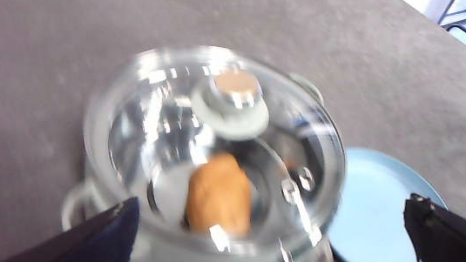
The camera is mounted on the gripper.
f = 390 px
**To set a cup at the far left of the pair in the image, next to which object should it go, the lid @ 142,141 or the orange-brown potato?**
The lid.

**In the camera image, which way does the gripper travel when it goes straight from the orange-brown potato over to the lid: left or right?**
Left.

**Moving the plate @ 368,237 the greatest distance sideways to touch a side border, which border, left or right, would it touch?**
Left.

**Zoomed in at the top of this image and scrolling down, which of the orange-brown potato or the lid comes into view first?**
The lid.

